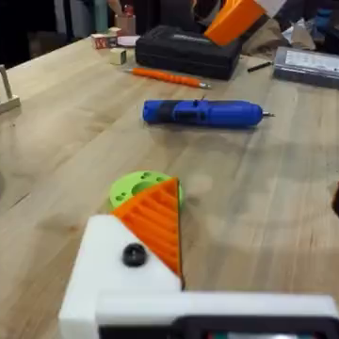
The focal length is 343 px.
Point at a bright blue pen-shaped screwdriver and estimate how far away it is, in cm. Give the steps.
Pixel: (202, 112)
Endpoints: (207, 100), (207, 127)
Size in the image = 127 - 100 = 27 px
Physical size ≈ 4.6 cm
Distance = focal length * physical size / size in the image = 343 * 4.6 / 27 = 58.4 cm
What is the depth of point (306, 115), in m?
0.67
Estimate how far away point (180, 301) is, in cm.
10.1
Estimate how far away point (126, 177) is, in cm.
43.1
